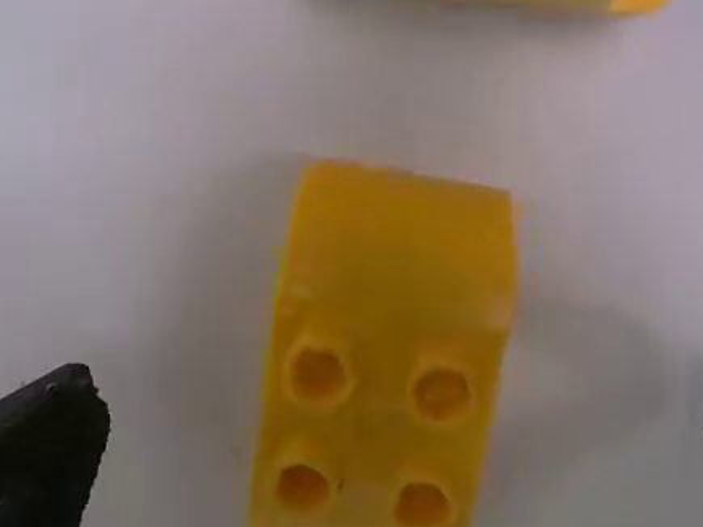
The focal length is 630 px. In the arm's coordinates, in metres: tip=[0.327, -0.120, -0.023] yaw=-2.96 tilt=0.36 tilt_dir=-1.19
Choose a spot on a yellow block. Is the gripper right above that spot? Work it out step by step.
Yellow block: pixel (385, 298)
Where the gripper would land: (404, 403)
Error right in the image: about -0.001 m
Error up in the image: about 0.020 m
Image right, in the arm's axes = (cos(yaw), sin(yaw)) = (cos(-2.96), sin(-2.96)) = (-0.984, -0.181)
Image up, in the arm's axes = (-sin(yaw), cos(yaw)) = (0.181, -0.984)
Move = error right * image right + error up * image up = -0.001 * (-0.984, -0.181) + 0.020 * (0.181, -0.984) = (0.005, -0.019) m
New position = tip + move = (0.327, -0.120) + (0.005, -0.019) = (0.332, -0.139) m
Distance to move = sqrt(0.005^2 + (-0.019)^2) = 0.01965 m
Lined up (within 0.02 m)? 0.01965 < 0.02, so yes
